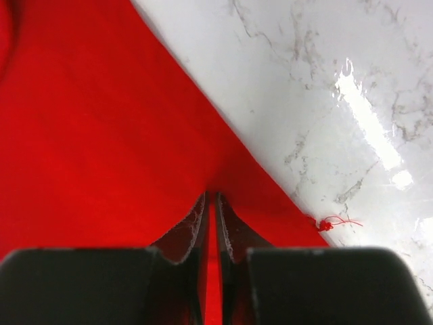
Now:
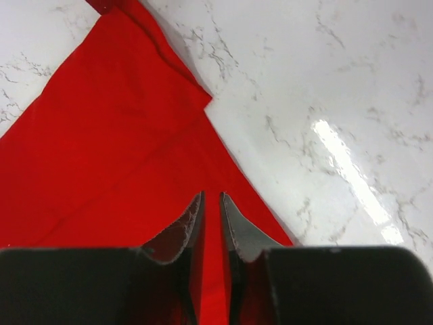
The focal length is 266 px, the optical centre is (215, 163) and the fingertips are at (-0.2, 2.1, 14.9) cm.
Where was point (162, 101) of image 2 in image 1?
out of view
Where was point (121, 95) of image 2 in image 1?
out of view
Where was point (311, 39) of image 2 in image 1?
out of view
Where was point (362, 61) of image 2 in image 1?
out of view
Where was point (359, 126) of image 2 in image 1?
out of view
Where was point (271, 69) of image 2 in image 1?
out of view
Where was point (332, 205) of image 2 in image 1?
[341, 148]
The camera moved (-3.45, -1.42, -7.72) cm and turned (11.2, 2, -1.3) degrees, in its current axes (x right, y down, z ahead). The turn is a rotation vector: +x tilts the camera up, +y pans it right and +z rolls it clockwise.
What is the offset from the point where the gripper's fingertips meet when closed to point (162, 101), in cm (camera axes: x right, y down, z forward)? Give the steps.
Match in image 1: out of view, so can't triangulate
Estimated depth ≈ 21.6 cm
Right of the camera = (x - centre x) × depth / focal length = (162 - 215) × 21.6 / 266 = -4.3 cm
Down from the camera = (y - centre y) × depth / focal length = (101 - 163) × 21.6 / 266 = -5.0 cm
Offset = (right, down, depth) - fingertips = (-4.3, -5.0, 21.6) - (-0.2, 2.1, 14.9) = (-4.1, -7.1, 6.7) cm
Between the fingers? no
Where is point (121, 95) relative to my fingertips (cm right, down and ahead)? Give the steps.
Match in image 1: out of view, so can't triangulate
Estimated depth ≈ 22.4 cm
Right of the camera = (x - centre x) × depth / focal length = (121 - 215) × 22.4 / 266 = -7.9 cm
Down from the camera = (y - centre y) × depth / focal length = (95 - 163) × 22.4 / 266 = -5.7 cm
Offset = (right, down, depth) - fingertips = (-7.9, -5.7, 22.4) - (-0.2, 2.1, 14.9) = (-7.7, -7.8, 7.5) cm
Between the fingers? no
